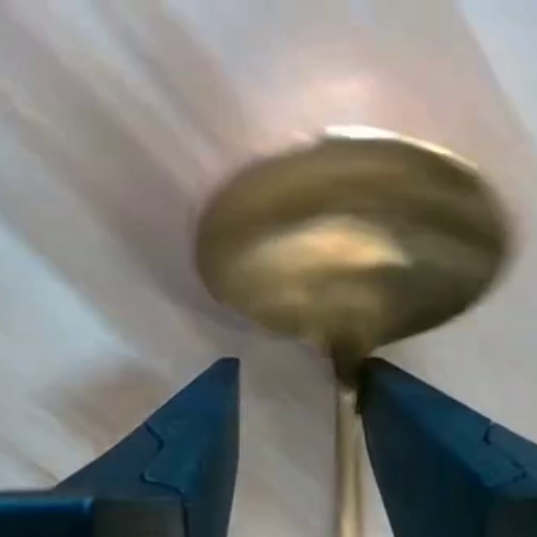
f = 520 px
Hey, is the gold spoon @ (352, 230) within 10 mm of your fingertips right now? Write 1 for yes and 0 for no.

0

